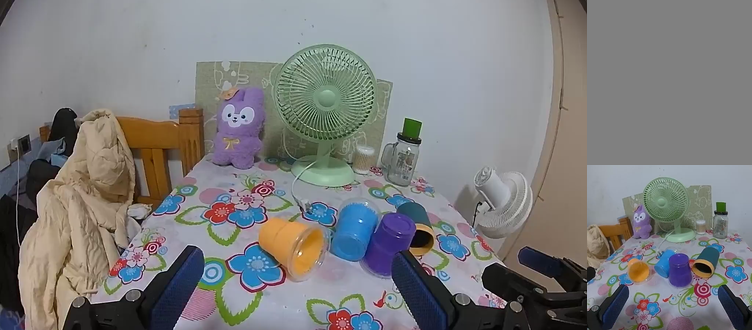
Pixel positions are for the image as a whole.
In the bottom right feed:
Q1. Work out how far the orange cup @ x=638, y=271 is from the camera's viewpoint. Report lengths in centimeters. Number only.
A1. 34.2

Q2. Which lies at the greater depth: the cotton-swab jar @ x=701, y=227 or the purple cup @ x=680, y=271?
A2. cotton-swab jar

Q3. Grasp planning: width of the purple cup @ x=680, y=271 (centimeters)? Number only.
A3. 5.9

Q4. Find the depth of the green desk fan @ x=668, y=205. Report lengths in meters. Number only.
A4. 0.413

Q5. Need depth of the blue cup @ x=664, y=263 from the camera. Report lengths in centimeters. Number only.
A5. 31.7

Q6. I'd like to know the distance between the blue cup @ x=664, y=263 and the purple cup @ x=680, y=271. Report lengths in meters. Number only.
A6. 0.070

